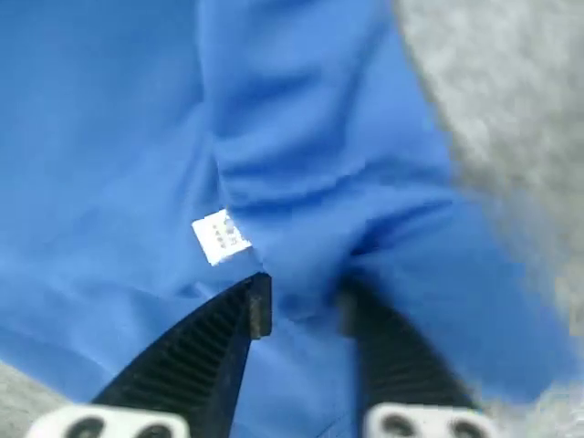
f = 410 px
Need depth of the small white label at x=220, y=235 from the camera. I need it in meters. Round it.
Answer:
0.14 meters
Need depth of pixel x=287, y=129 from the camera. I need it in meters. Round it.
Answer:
0.12 meters
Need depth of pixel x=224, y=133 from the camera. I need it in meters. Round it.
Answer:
0.13 meters
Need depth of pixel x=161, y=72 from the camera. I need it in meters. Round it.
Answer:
0.13 meters
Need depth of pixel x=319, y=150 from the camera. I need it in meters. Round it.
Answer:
0.13 meters
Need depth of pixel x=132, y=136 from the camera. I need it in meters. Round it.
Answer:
0.14 meters
